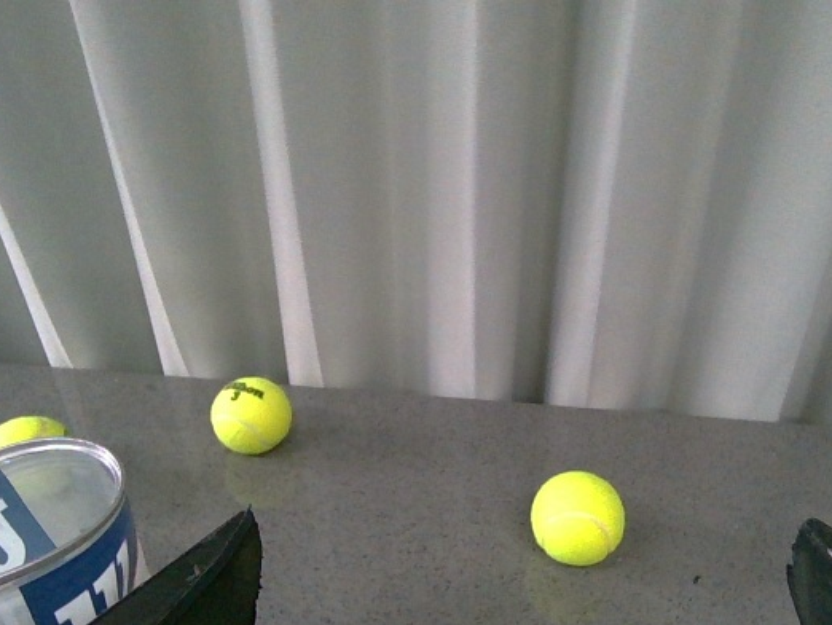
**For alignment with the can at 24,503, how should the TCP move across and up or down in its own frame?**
15.4 centimetres to the left, then 6.8 centimetres down

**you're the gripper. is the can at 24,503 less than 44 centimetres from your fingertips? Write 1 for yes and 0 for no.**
1

